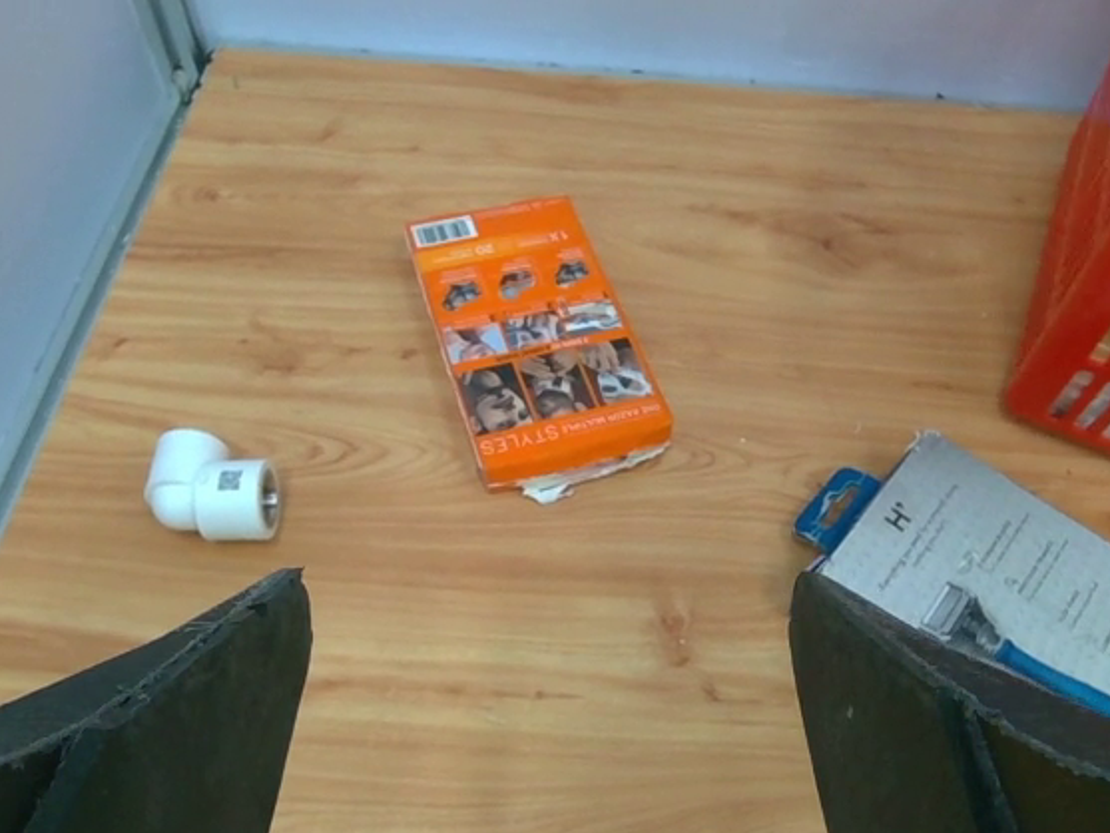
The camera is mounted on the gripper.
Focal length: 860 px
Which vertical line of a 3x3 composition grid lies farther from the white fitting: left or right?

right

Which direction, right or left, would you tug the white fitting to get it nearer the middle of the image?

right

